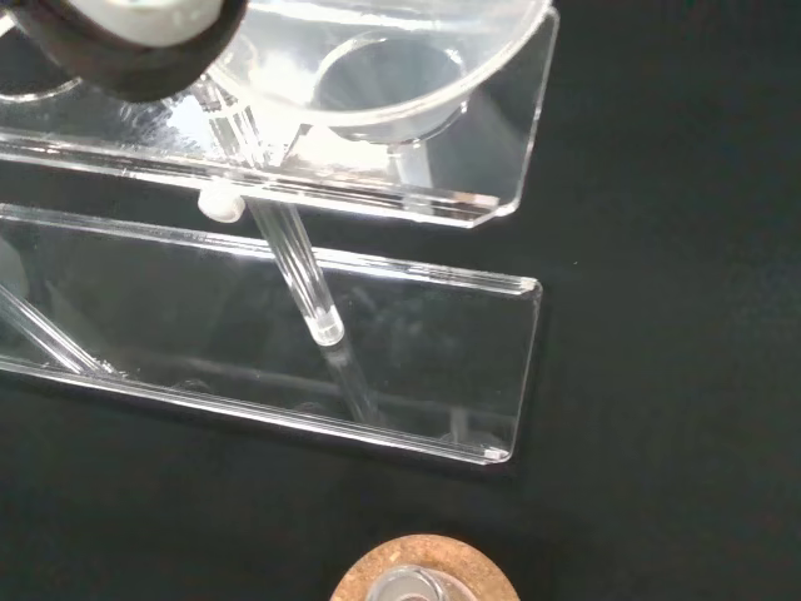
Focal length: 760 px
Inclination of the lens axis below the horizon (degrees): 59 degrees
